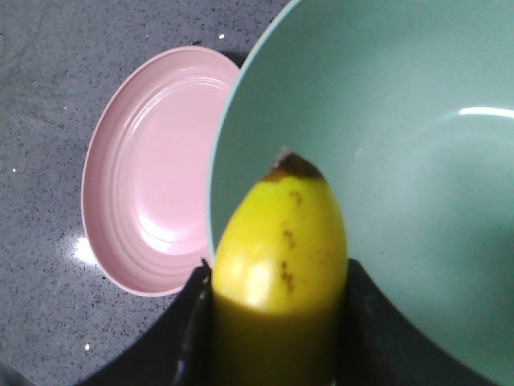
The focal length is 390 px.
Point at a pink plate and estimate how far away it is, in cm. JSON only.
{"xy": [145, 178], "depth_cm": 35.6}
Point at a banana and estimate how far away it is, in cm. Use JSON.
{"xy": [281, 268], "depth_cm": 8.6}
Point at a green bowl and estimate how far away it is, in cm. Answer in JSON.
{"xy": [391, 92], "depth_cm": 21.4}
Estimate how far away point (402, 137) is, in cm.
22.2
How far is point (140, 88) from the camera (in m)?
0.357
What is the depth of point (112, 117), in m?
0.371
